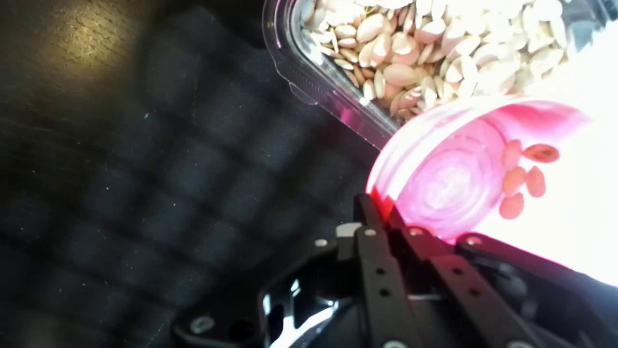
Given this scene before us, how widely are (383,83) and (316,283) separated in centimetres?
15.1

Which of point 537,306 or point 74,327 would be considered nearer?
point 537,306

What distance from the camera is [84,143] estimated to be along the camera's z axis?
247 mm

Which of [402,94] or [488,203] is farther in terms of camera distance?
[402,94]

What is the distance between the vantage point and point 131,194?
26.8 centimetres

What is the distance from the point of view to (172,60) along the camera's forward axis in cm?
23.3

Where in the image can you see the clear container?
(333,96)

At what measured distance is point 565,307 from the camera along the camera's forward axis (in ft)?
0.319

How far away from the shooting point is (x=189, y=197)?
27.7cm

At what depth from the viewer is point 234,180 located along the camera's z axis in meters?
0.277

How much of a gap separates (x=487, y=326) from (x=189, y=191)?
0.788ft

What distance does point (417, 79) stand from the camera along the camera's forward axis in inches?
8.95

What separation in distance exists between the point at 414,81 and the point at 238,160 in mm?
138

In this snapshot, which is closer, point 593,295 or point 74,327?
point 593,295

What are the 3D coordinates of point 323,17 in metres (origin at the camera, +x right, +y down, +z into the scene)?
(0.007, -0.093, 0.207)

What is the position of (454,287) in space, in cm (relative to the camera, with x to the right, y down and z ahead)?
(3.7, 2.8, 9.1)

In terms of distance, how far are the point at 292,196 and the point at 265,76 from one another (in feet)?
0.323

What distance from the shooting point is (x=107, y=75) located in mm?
230
